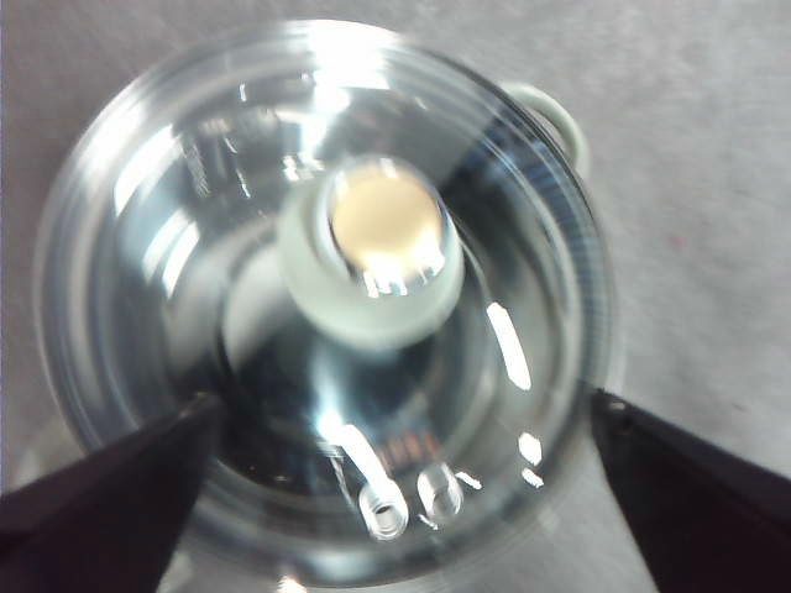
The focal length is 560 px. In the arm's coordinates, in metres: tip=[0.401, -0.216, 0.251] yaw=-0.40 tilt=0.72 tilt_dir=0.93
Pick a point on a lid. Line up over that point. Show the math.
Lid: at (312, 225)
Spot straight below the gripper: (328, 463)
Gap right in the image ≈ -0.023 m
Gap up in the image ≈ 0.066 m
Image right, in the arm's axes = (cos(yaw), sin(yaw)) = (cos(-0.40), sin(-0.40)) = (0.921, -0.389)
Image up, in the arm's axes = (-sin(yaw), cos(yaw)) = (0.389, 0.921)
Move = gap right × image right + gap up × image up = -0.023 × (0.921, -0.389) + 0.066 × (0.389, 0.921) = (0.004, 0.070) m
Target = tip + move = (0.401, -0.216) + (0.004, 0.070) = (0.405, -0.146) m
Length of the move = √(0.004² + 0.070²) = 0.070 m
Lined up already (within 0.02 m)? 0.070 ≥ 0.02, so no
